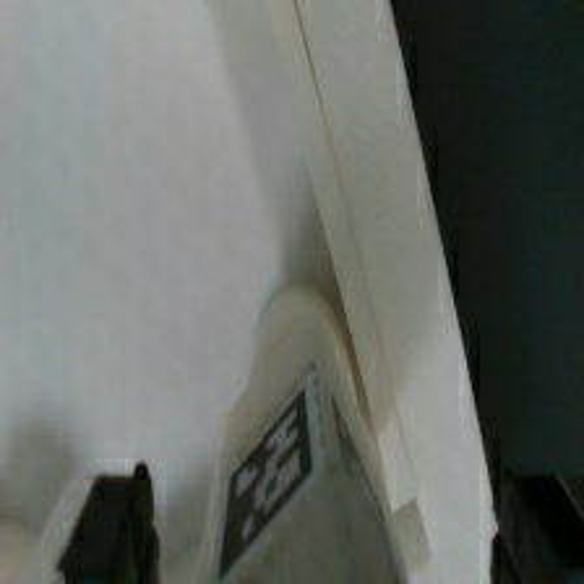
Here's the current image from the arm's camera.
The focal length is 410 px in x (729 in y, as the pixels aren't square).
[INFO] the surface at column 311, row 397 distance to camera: 9 centimeters
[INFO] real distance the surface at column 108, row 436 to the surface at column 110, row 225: 4 centimeters
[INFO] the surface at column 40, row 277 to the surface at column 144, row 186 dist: 4 centimeters
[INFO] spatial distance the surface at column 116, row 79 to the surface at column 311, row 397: 9 centimeters
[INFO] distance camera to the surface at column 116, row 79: 13 centimeters
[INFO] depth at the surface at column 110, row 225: 13 centimeters
